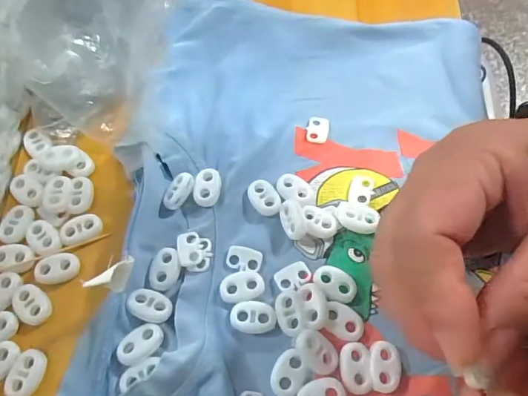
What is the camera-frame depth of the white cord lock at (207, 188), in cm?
23.1
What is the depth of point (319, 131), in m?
0.249
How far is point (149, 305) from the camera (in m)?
0.201
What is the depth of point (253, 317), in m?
0.201
